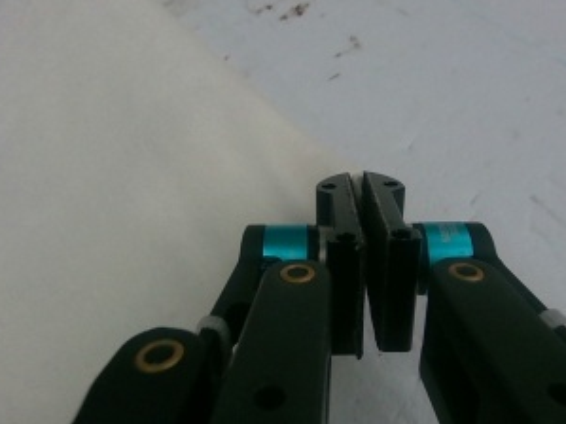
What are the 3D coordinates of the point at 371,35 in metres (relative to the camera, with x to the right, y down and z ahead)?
(0.037, -0.073, 0.168)

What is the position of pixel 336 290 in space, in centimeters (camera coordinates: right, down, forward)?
(1.1, 1.6, 8.1)

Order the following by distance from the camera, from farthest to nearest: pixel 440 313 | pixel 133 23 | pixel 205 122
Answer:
1. pixel 133 23
2. pixel 205 122
3. pixel 440 313

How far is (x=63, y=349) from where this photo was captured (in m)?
0.11

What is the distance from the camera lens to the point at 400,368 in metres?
0.10

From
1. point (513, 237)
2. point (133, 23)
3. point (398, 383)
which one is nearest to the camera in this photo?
point (398, 383)

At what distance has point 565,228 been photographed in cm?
12.2

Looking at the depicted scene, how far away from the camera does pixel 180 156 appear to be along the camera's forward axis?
13.8 cm

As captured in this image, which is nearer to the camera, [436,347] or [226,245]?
[436,347]

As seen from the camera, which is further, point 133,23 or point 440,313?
point 133,23

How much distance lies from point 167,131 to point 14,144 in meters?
0.05

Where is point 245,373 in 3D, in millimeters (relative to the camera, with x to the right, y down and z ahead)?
(-5, 20, 52)

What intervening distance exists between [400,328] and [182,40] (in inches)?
5.56

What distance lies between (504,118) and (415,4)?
0.235 ft

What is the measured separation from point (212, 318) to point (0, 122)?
0.415 ft

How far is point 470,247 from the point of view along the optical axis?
80 mm

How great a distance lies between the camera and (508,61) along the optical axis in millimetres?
159

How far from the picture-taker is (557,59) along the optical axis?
159 mm

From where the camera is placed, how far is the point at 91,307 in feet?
0.37

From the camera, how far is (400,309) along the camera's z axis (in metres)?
0.08

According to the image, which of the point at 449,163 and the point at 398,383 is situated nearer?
the point at 398,383

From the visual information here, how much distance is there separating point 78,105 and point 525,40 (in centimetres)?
17.9

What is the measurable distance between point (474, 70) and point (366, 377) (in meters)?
0.12
